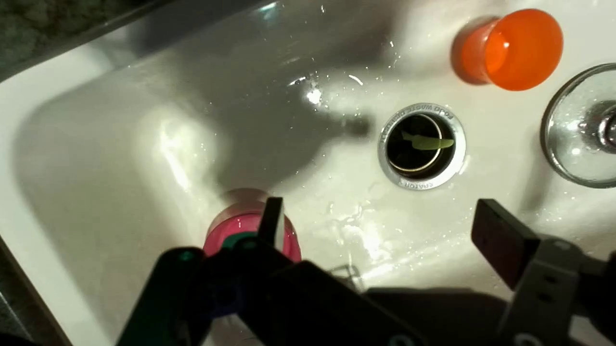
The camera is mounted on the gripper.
[request] For a narrow frame that holds only half the photo, right or left, which half should go in so the small yellow-green knife at pixel x=428, y=142 is excluded?
[reply] Left
[request] Cutting the print down the middle and keeping only the right piece, would you still have most of the small yellow-green knife at pixel x=428, y=142?
[reply] Yes
